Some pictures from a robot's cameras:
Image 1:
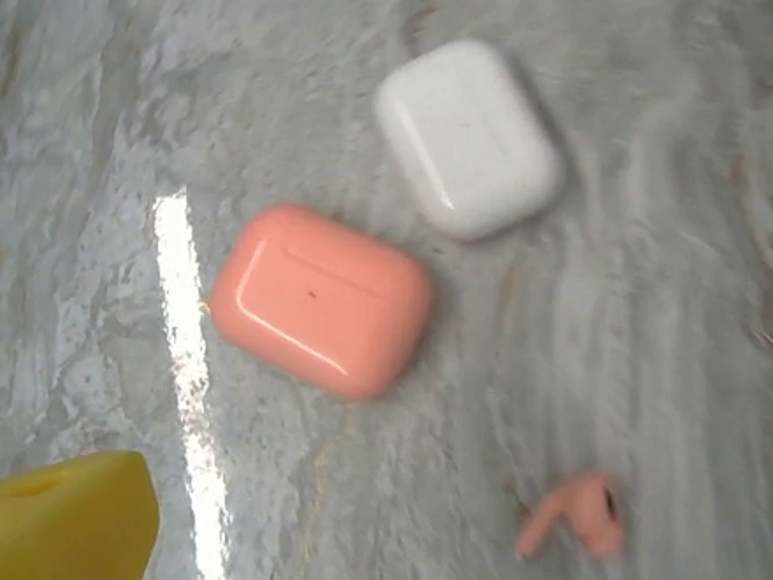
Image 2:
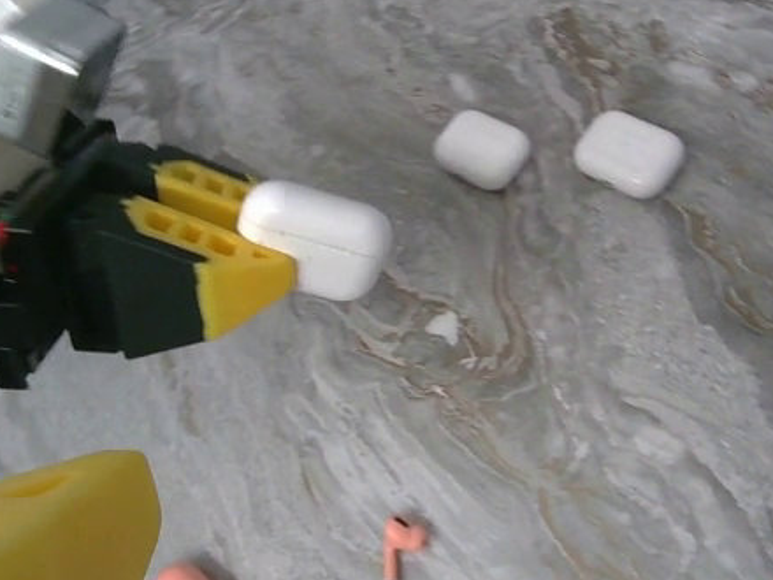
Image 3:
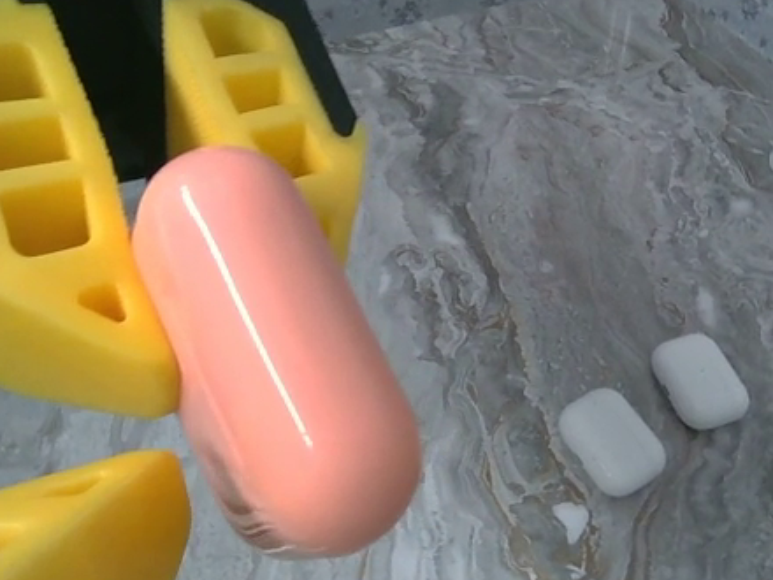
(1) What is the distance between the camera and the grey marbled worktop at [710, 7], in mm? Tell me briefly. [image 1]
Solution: The depth is 233 mm.
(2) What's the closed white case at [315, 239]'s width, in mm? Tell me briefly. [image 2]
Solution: It measures about 39 mm.
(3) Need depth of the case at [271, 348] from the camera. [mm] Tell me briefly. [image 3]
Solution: I'd say 78 mm.
